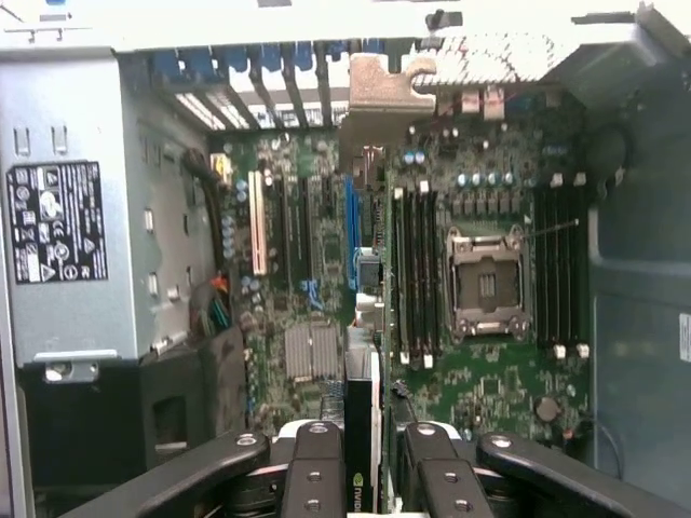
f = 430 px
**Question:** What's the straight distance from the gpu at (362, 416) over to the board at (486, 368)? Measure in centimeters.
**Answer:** It comes to 28.7 centimeters.

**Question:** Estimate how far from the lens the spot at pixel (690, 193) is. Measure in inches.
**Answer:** About 10.1 inches.

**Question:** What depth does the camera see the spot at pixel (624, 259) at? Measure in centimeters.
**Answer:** I'd say 32.9 centimeters.

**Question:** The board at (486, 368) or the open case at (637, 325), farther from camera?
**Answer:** That's the board.

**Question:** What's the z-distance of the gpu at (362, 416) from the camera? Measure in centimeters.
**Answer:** I'd say 12.2 centimeters.

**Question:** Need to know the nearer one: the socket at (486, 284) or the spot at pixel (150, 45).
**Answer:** I'd say the spot at pixel (150, 45).

